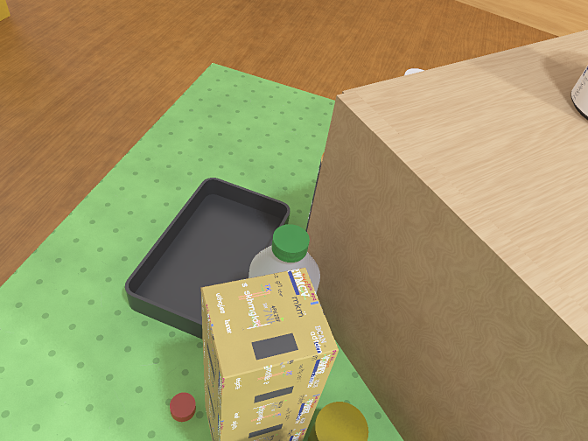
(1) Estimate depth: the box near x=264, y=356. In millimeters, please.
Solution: 286 mm
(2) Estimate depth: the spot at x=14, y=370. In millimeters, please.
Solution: 461 mm
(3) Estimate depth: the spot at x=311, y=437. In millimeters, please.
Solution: 428 mm
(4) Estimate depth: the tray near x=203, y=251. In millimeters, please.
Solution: 574 mm
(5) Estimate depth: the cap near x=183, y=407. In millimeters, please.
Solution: 446 mm
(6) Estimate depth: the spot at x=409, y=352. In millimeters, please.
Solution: 404 mm
